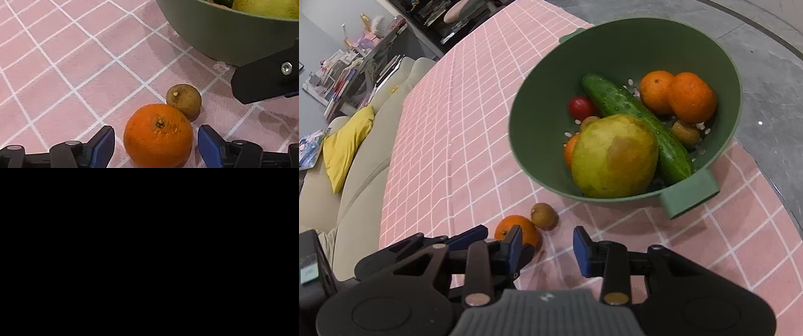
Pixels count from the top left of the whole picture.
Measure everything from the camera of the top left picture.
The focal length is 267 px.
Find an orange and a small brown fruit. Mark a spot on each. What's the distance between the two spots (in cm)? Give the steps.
Orange: at (159, 137), depth: about 14.5 cm
Small brown fruit: at (184, 101), depth: about 18.4 cm
Gap across the image: about 2.4 cm
Depth gap = 18.4 - 14.5 = 3.9 cm
Distance = sqrt(gap across the image^2 + depth gap^2) = sqrt(2.4^2 + 3.9^2) = 4.6 cm
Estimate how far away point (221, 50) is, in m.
0.188
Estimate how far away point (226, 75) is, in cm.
21.9
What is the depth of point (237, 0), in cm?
18.2
